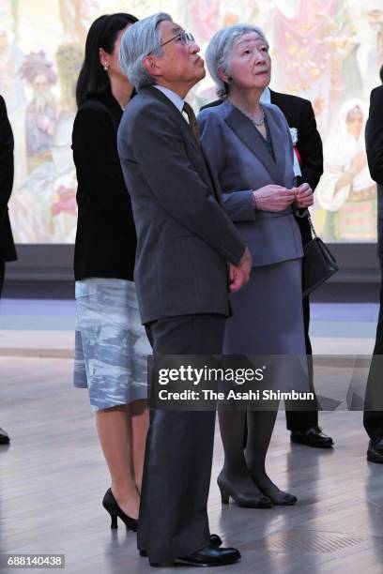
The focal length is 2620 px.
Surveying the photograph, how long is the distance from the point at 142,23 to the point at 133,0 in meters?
18.6

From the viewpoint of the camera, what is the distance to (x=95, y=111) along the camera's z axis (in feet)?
31.8

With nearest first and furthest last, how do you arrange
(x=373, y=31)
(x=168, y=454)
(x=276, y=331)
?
(x=168, y=454), (x=276, y=331), (x=373, y=31)

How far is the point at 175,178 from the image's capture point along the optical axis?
8.51m

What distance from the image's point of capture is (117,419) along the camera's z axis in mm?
9797

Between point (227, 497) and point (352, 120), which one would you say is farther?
point (352, 120)

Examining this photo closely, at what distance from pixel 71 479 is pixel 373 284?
14.4 meters

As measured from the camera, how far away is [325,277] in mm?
10641

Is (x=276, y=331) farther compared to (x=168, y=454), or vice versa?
(x=276, y=331)

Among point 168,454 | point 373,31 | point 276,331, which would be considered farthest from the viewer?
point 373,31

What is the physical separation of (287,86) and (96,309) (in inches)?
659

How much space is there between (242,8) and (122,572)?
18178mm

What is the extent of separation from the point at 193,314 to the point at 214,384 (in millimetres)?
395

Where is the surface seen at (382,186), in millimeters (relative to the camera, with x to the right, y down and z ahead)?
(905, -478, 12398)

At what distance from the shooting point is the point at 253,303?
10578 millimetres

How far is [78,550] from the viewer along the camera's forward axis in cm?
940

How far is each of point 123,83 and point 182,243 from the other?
58.9 inches

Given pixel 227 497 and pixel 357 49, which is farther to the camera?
pixel 357 49

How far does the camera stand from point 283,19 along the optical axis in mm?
26203

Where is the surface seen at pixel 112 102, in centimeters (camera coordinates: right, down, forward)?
(-30, -70, 992)

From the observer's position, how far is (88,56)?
994 centimetres

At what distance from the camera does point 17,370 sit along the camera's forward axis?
787 inches

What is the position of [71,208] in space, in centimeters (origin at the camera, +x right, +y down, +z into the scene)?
(-130, -85, 2853)
